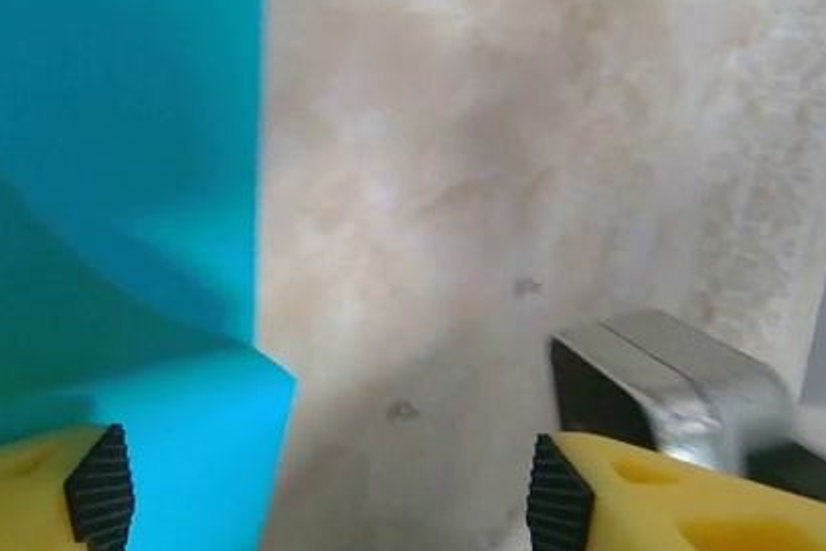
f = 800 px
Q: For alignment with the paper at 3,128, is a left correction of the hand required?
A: Yes.
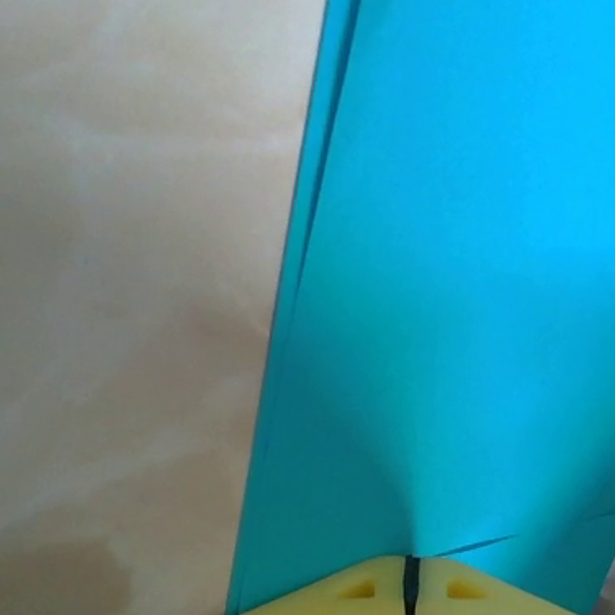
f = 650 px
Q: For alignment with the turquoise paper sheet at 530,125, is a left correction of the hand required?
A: No.
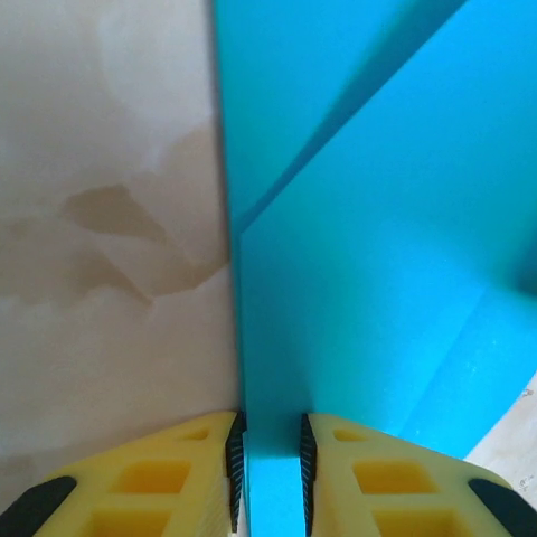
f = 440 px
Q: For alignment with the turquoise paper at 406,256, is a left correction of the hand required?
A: No.
